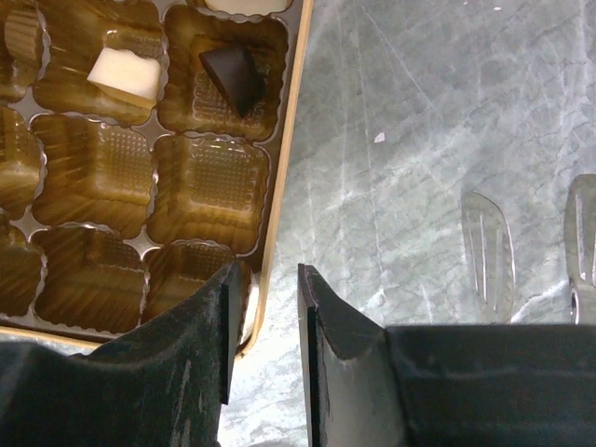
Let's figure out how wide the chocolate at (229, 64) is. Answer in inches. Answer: 0.7 in.
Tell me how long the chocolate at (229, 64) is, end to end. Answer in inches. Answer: 1.0 in.
